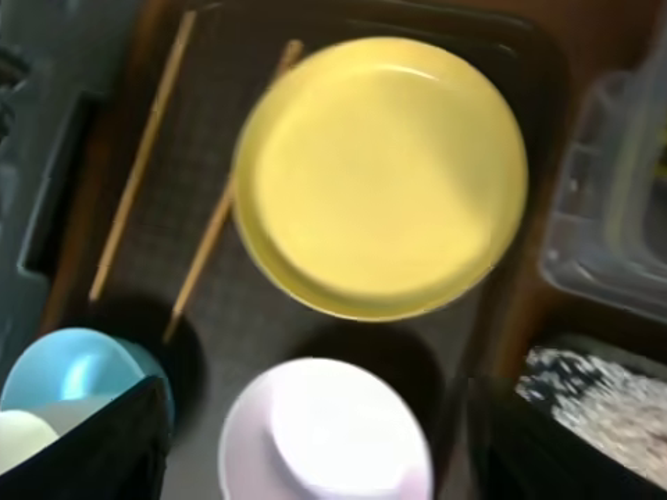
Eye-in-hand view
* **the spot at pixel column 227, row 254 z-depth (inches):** 12.8
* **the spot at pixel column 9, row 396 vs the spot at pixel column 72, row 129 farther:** spot at pixel column 72, row 129
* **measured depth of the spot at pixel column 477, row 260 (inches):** 11.1
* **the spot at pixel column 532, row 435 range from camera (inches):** 2.8
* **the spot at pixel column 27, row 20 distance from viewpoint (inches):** 11.1
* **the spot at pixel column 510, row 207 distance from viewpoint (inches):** 10.9
